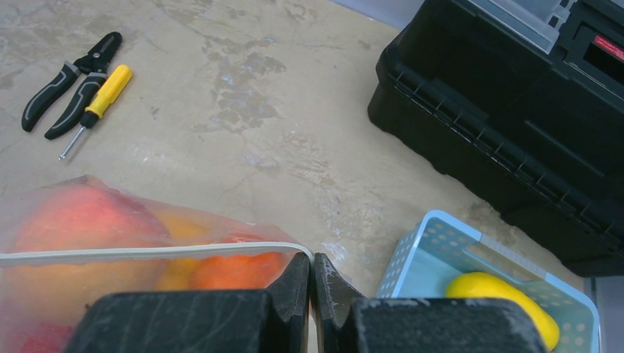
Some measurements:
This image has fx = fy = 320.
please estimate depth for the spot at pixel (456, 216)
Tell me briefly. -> From where the picture was taken, the spot at pixel (456, 216) is about 0.441 m away.
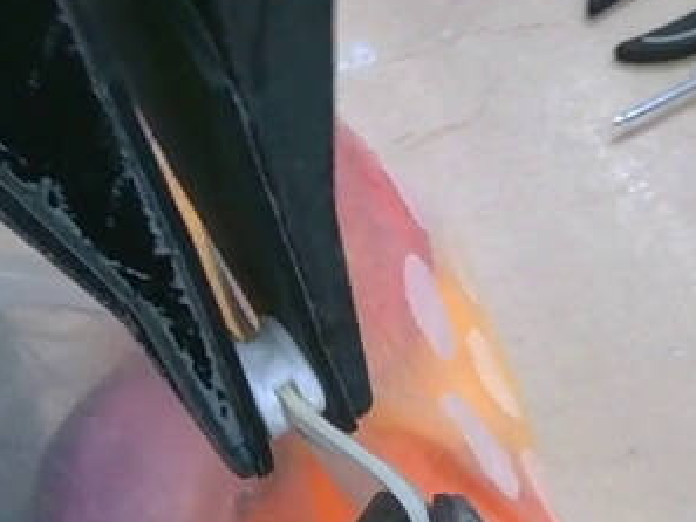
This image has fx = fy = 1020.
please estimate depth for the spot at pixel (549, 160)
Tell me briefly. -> From where the picture was taken, the spot at pixel (549, 160) is about 0.430 m away.
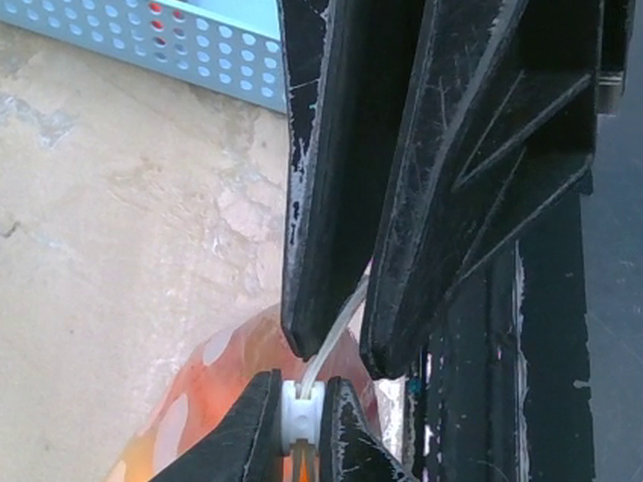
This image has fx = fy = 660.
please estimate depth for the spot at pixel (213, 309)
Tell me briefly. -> From where the picture was taken, the spot at pixel (213, 309) is about 0.409 m away.
